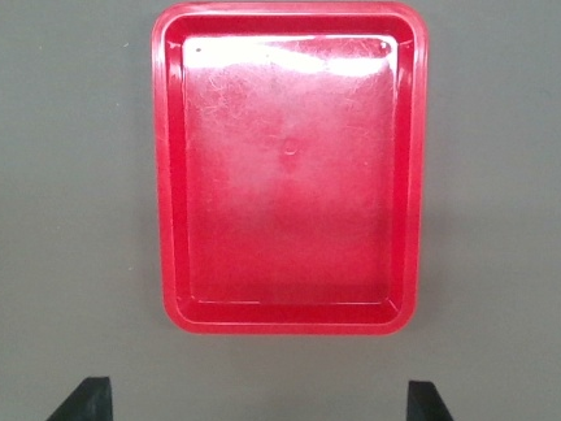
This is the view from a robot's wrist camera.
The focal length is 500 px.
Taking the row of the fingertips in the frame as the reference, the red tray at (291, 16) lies above it.
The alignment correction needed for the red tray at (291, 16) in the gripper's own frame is 0.8 centimeters to the right and 20.6 centimeters up.
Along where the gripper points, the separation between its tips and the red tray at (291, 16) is 34.0 centimeters.
